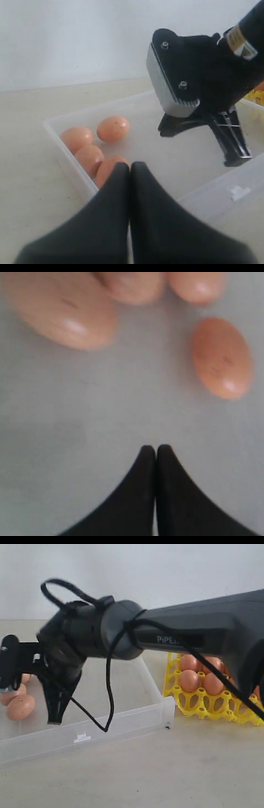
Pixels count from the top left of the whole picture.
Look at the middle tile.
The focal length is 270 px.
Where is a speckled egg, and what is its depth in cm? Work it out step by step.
Pixel: (222, 356)
Opposite edges: (211, 317), (232, 398)
Size in the image = sqrt((232 - 211)**2 + (398 - 317)**2) = 84 px
Actual size ~ 6.1 cm
Distance = focal length * actual size / size in the image = 270 * 6.1 / 84 = 19.6 cm
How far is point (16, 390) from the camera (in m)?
0.16
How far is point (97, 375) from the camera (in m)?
0.19
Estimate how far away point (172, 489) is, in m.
0.08
